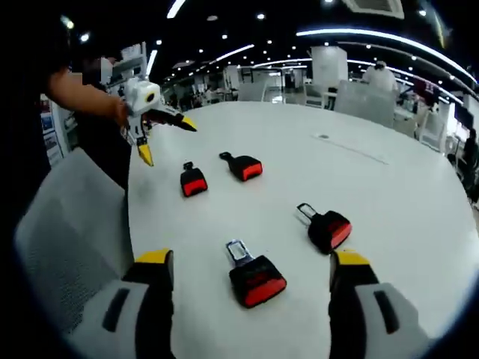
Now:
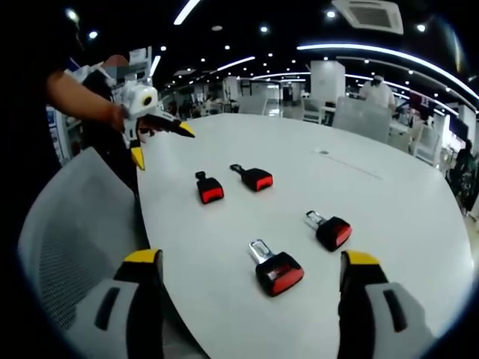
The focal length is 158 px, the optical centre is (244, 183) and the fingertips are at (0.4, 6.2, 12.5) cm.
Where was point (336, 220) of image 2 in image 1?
[333, 215]
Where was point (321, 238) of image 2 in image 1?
[314, 237]
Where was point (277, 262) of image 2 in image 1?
[254, 268]
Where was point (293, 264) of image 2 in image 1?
[273, 272]
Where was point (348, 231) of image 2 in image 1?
[347, 229]
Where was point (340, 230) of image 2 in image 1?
[337, 228]
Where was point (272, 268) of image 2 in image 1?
[248, 276]
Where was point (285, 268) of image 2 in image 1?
[263, 277]
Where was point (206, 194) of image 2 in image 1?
[188, 186]
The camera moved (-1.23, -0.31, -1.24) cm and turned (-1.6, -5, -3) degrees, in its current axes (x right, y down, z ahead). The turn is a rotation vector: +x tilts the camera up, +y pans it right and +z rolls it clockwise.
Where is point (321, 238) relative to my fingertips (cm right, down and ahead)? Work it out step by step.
Same point in image 1: (314, 237)
Lens distortion: too large to triangulate
Depth by eye ≈ 21.7 cm
Right of the camera ≈ 12.0 cm
Down from the camera ≈ 8.6 cm
From the fingertips = (right, down, depth) - fingertips = (12.0, 8.6, 21.7) - (0.4, 6.2, 12.5) = (11.6, 2.4, 9.2) cm
Between the fingers? no
